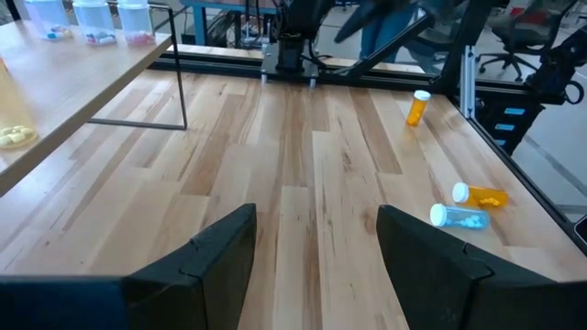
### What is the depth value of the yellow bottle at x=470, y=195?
About 0.382 m.

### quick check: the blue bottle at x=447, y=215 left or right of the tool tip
I'm going with right.

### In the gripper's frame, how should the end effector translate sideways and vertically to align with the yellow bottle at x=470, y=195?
The gripper should go 0.215 m to the right and 0.109 m down.

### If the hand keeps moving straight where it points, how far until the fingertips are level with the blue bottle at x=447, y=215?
0.210 m or so.

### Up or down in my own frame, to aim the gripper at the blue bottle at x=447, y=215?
In the tool frame, pointing straight at the blue bottle at x=447, y=215 requires the gripper to move down.

